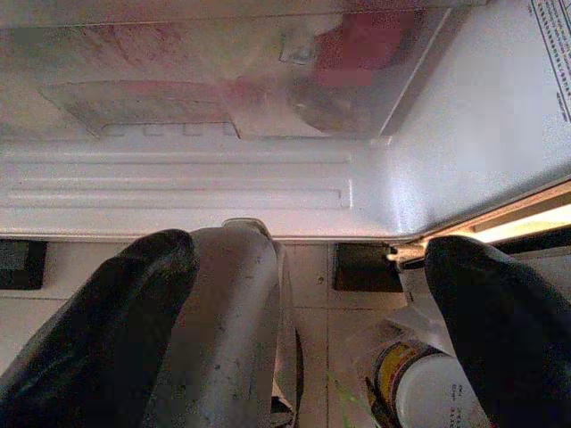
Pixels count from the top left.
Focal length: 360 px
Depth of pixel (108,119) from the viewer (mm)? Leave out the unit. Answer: 394
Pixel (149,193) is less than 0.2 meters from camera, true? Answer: No
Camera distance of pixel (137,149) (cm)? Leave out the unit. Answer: 40.8
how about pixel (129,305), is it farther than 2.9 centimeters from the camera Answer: Yes
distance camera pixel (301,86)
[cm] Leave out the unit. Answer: 29.7
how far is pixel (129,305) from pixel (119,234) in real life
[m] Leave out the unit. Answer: 0.383
